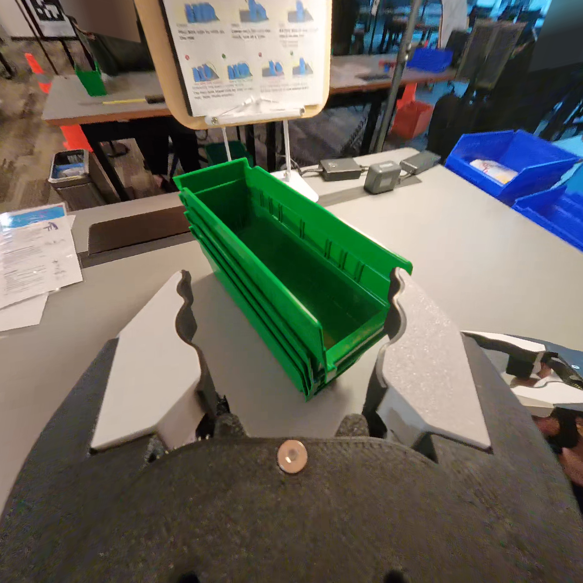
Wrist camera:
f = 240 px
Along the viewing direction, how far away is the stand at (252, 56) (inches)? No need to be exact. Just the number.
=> 18
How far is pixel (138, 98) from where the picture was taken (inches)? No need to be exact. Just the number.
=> 54
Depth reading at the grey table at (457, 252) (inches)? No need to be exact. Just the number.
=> 20
